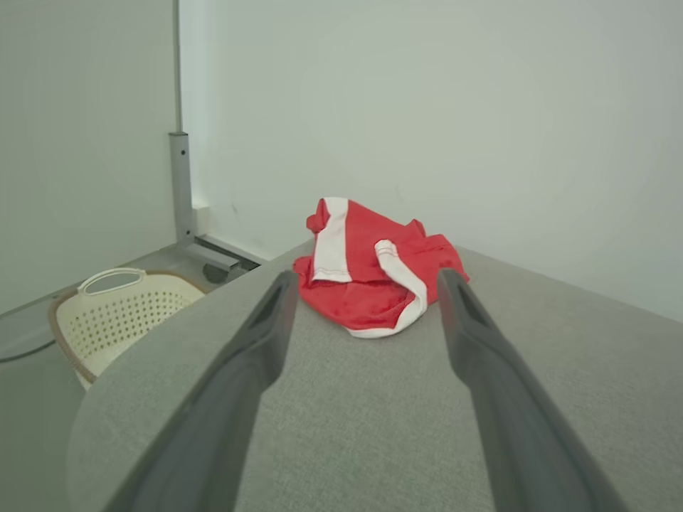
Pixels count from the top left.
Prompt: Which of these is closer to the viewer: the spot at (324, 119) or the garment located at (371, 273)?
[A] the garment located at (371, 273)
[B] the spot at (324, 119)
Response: A

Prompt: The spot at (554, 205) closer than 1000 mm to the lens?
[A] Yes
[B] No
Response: A

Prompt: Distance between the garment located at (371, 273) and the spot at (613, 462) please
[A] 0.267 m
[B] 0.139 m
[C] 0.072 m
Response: A

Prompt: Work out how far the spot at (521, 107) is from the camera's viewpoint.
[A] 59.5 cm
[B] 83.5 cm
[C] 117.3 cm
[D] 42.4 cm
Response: A

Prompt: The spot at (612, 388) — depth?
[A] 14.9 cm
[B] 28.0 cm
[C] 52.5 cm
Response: B

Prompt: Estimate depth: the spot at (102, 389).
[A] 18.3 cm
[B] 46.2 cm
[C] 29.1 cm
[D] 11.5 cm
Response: C

